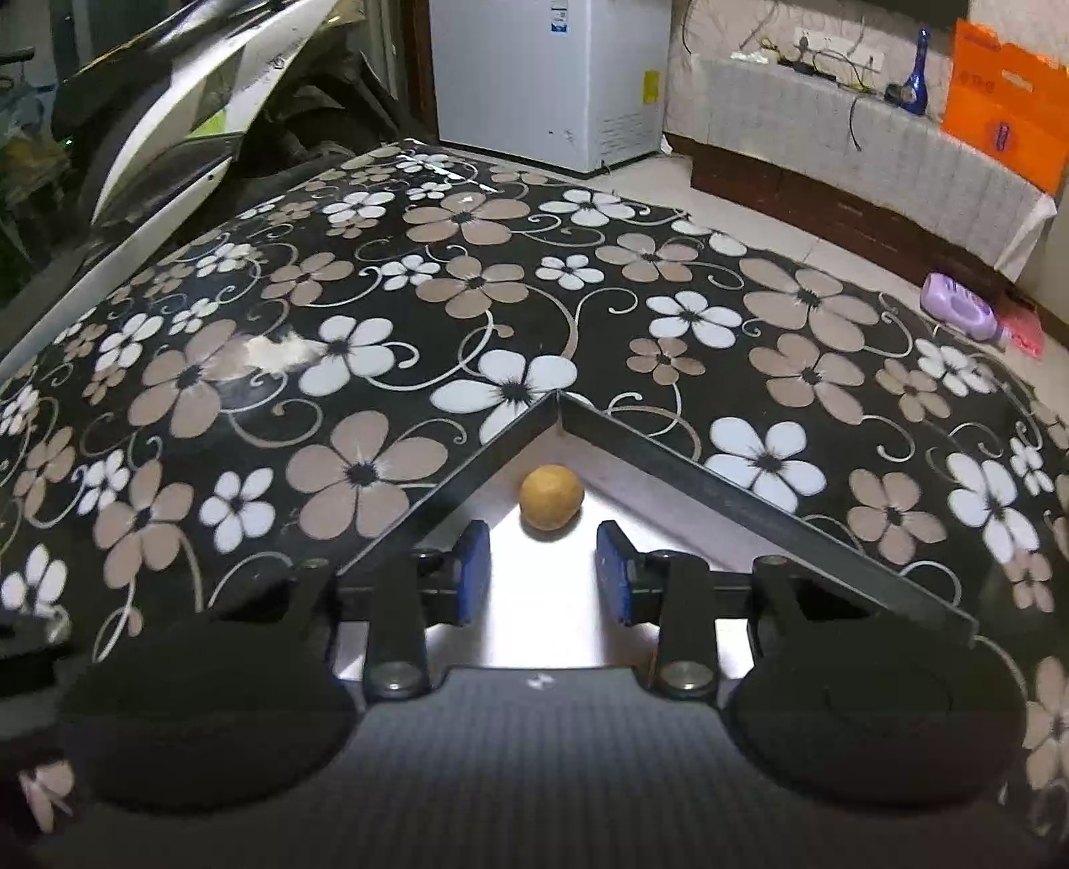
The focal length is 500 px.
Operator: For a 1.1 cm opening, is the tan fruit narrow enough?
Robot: nope
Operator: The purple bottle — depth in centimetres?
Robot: roughly 99.0 cm
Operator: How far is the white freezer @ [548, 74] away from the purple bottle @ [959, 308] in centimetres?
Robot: roughly 147.9 cm
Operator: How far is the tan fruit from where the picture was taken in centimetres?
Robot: roughly 16.8 cm
